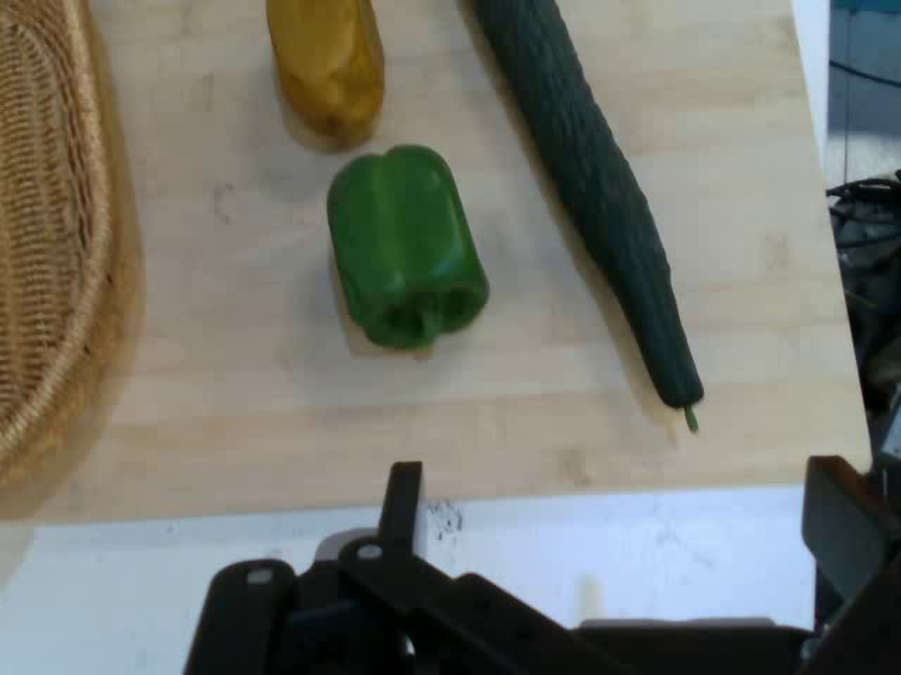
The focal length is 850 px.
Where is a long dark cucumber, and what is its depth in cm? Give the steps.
Position in the image: (597, 180)
Edge pixels: (570, 220), (639, 188)
Span in the image = sqrt((639 - 570)^2 + (220 - 188)^2) = 76 px
Physical span ≈ 3.5 cm
Depth = focal length * physical span / span in the image = 850 * 3.5 / 76 = 39.1 cm
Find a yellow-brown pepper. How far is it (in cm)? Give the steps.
Position in the image: (327, 63)
Edge pixels: (278, 74), (383, 74)
Span in the image = 383 - 278 = 105 px
Physical span ≈ 5.1 cm
Depth = focal length * physical span / span in the image = 850 * 5.1 / 105 = 41.3 cm
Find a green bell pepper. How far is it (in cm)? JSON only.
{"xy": [406, 249], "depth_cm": 36.1}
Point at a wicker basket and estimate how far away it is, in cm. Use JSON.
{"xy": [49, 239], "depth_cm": 43.1}
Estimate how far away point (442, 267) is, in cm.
35.9
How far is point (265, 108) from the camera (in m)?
0.458
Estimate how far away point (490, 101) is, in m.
0.446
